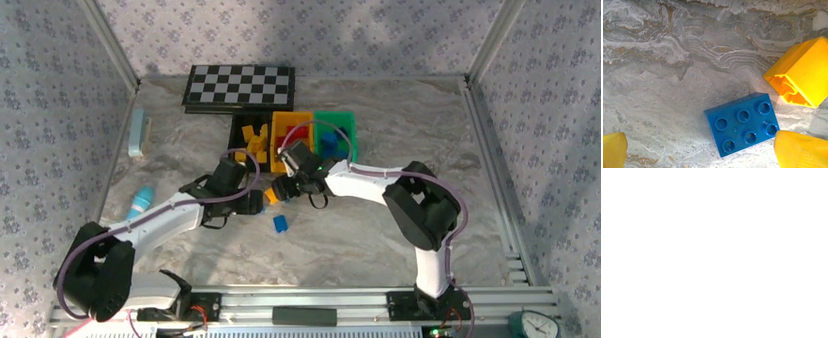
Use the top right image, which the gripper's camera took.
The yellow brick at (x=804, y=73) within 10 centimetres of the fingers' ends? Yes
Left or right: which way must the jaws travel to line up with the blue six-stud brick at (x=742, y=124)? Right
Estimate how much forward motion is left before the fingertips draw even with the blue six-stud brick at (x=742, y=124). 0.9 inches
